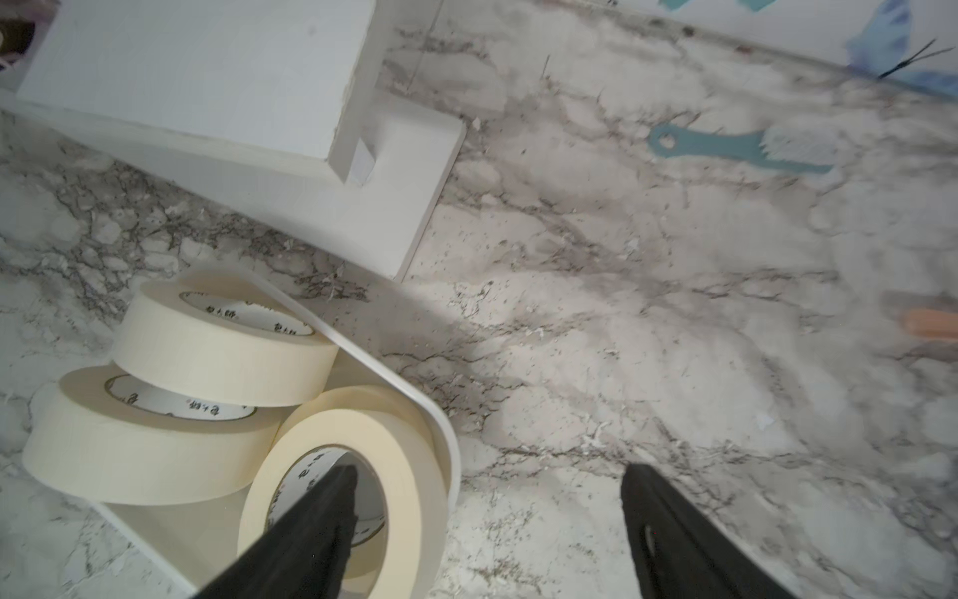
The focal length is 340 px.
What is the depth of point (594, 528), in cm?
25.5
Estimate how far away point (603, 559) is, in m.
0.251
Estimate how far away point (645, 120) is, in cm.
31.6
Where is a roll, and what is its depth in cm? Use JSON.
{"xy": [214, 348], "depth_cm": 16.3}
